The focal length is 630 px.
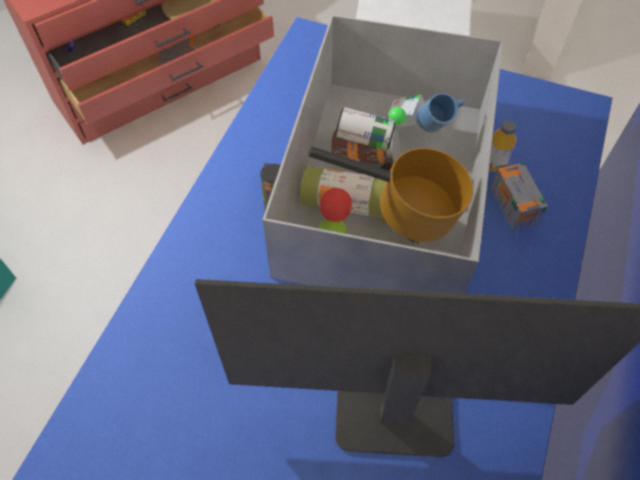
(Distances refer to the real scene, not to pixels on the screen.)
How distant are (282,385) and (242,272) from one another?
326 millimetres

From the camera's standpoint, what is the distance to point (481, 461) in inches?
45.71

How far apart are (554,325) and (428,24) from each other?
1.82 m

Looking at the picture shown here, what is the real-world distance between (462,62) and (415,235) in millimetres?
505

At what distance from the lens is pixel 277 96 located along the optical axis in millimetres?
1656

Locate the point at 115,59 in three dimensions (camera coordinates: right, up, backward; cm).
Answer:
(-75.6, 66.7, -234.4)

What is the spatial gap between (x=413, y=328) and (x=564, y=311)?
0.659 feet

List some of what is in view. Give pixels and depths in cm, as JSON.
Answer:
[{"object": "box", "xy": [518, 196], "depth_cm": 139.1}, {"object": "can", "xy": [365, 128], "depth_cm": 136.8}]

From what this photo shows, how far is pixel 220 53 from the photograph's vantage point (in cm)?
255.0

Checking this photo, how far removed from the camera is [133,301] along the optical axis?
1.33m

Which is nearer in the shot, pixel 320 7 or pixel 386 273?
pixel 386 273

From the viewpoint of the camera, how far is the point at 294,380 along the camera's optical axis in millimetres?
1100

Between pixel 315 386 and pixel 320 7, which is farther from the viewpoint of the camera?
pixel 320 7

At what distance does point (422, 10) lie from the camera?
8.073 ft

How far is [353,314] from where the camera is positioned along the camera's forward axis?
86.7 cm

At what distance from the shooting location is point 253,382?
1.12 metres

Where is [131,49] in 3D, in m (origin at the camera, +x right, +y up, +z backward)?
(-0.700, 0.707, -2.356)

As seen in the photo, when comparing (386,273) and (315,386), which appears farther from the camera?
(386,273)
